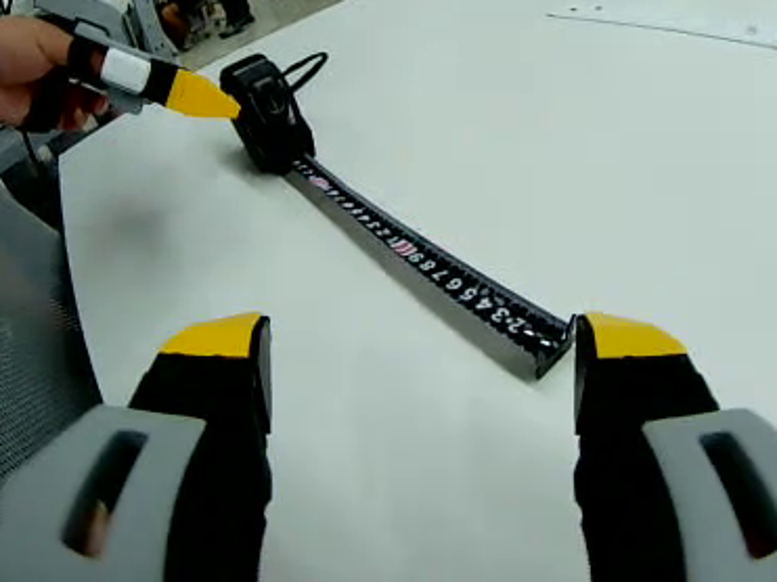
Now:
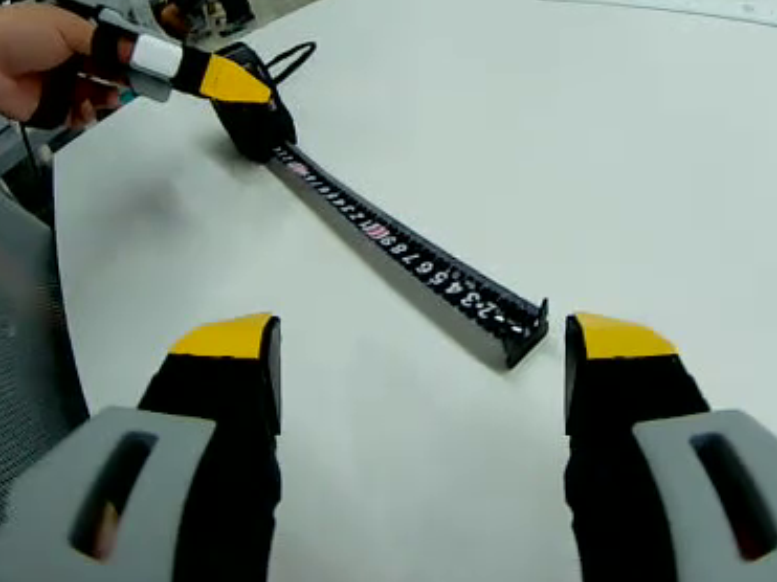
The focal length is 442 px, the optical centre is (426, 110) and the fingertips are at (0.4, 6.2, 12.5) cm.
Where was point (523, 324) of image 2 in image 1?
[552, 337]
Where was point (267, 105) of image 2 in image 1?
[283, 118]
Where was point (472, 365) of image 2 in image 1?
[500, 376]
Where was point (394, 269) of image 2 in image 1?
[424, 284]
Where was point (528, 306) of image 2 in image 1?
[556, 321]
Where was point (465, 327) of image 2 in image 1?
[496, 341]
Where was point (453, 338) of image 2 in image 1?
[483, 351]
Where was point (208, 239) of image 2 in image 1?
[222, 248]
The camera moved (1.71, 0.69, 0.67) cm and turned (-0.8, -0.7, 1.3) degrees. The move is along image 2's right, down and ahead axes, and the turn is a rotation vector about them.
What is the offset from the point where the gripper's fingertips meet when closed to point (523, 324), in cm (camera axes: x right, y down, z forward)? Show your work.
In image 1: (552, 337)
Lens distortion: too large to triangulate
Depth by eye ≈ 15.3 cm
Right of the camera ≈ 3.7 cm
Down from the camera ≈ 8.2 cm
Offset = (right, down, depth) − fingertips = (3.7, 8.2, 15.3) − (0.4, 6.2, 12.5) = (3.3, 2.0, 2.8) cm
If I closed now, would that point be between the fingertips? no
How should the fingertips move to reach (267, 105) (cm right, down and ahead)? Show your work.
In image 1: (283, 118)
Lens distortion: too large to triangulate
Depth by eye ≈ 31.5 cm
Right of the camera ≈ -11.9 cm
Down from the camera ≈ -0.3 cm
Offset = (right, down, depth) − fingertips = (-11.9, -0.3, 31.5) − (0.4, 6.2, 12.5) = (-12.3, -6.5, 19.0) cm
If I closed now, would that point be between the fingertips? no
